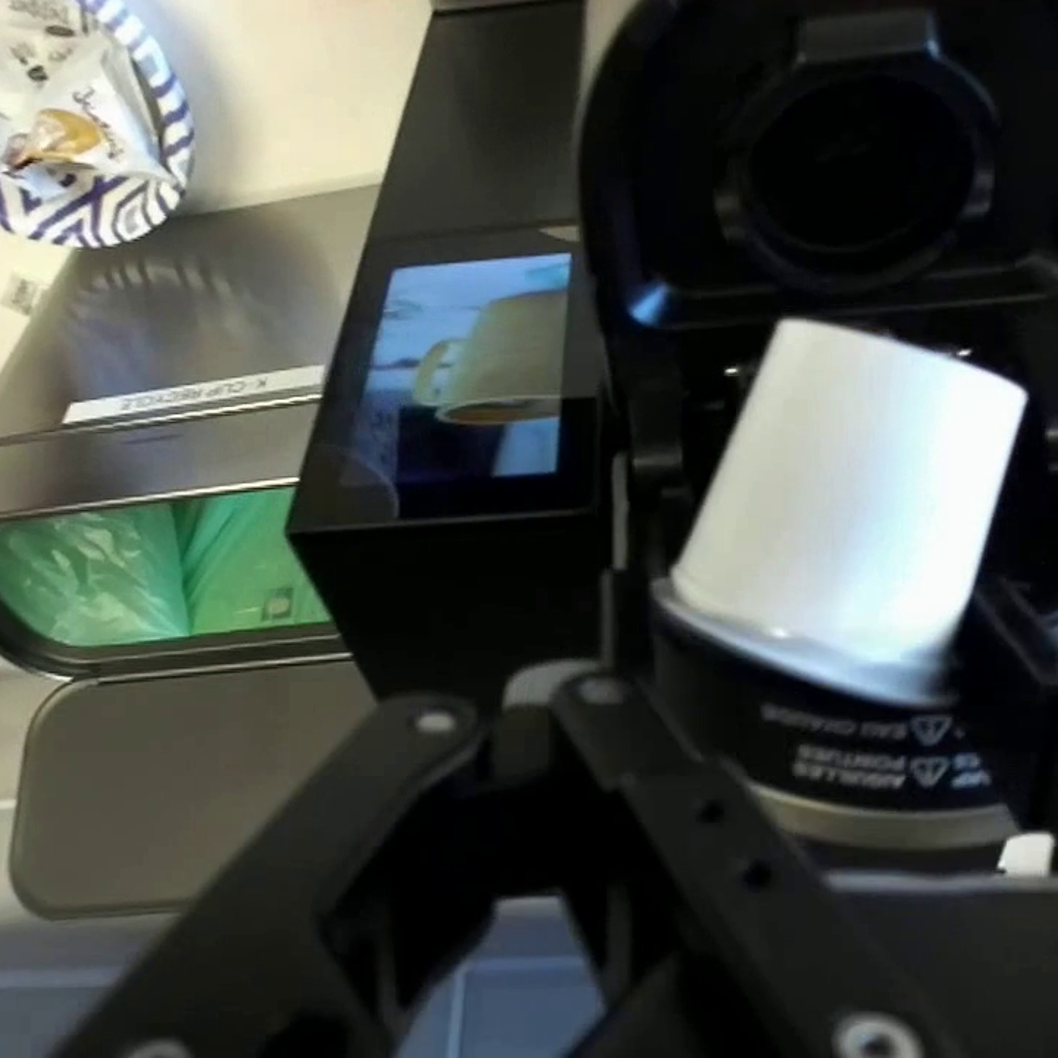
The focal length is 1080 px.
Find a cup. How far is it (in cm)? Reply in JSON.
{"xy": [826, 567], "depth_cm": 14.8}
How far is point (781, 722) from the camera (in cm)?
14.9
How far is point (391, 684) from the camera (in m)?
0.313
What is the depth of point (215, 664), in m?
0.517
